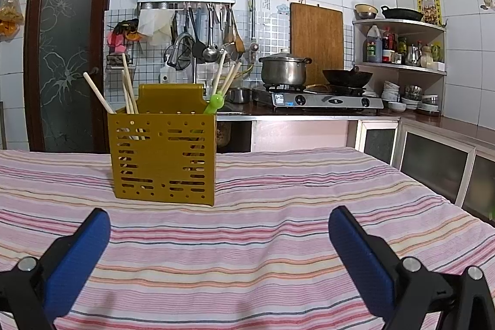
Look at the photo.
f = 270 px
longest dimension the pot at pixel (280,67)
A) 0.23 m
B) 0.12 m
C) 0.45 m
A
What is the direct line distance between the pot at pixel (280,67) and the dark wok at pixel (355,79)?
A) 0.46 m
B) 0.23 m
A
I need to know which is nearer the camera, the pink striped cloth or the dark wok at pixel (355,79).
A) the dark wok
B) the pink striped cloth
B
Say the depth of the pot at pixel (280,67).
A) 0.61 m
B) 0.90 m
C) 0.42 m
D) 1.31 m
D
